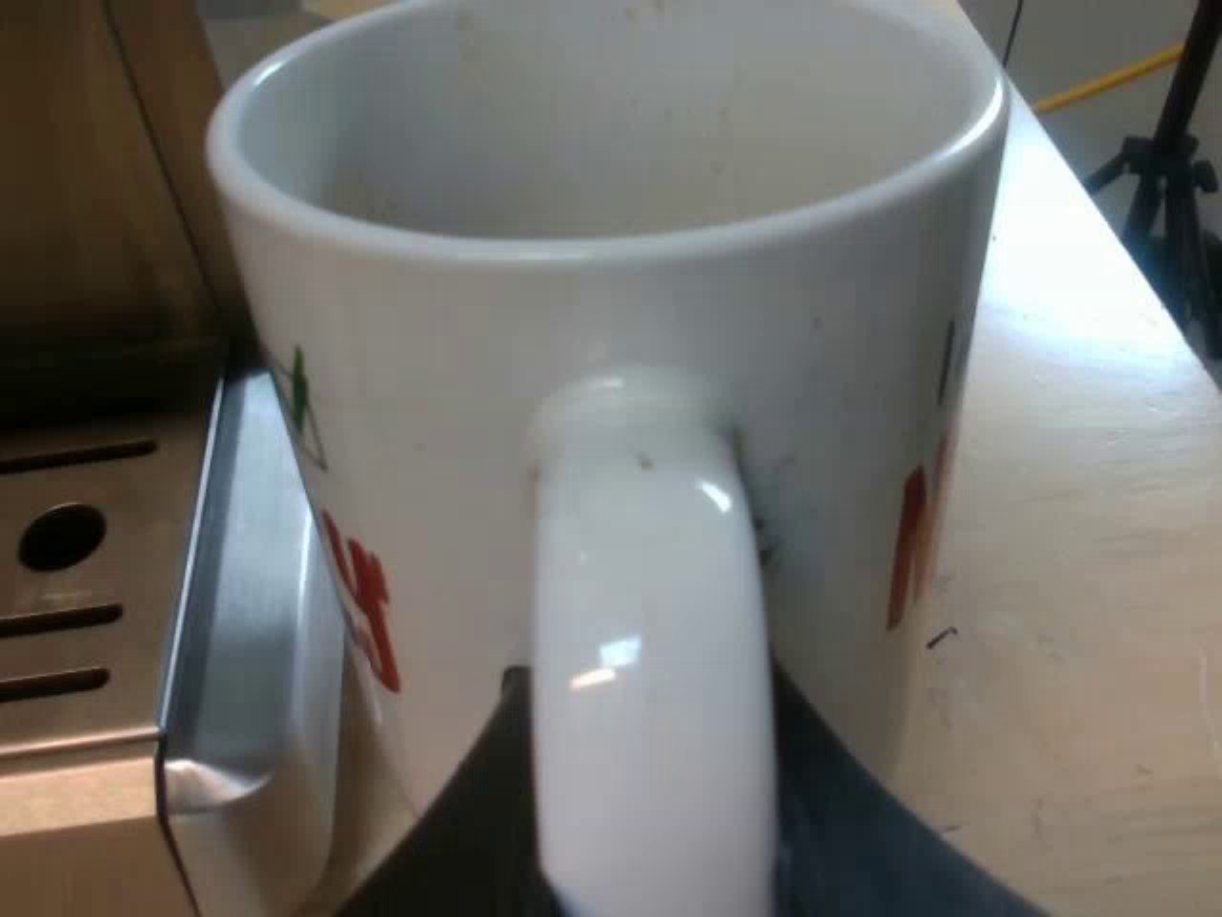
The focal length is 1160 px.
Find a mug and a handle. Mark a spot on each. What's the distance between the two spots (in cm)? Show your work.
Mug: pixel (611, 249), depth ≈ 10.1 cm
Handle: pixel (650, 631), depth ≈ 8.6 cm
Offset across the image ≈ 3.1 cm
Depth offset = 10.1 − 8.6 = 1.5 cm
Total distance = √(offset across the image² + depth offset²) = √(3.1² + 1.5²) = 3.4 cm
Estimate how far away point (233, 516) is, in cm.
27.4
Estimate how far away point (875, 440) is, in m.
0.129
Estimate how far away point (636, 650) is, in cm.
8.5
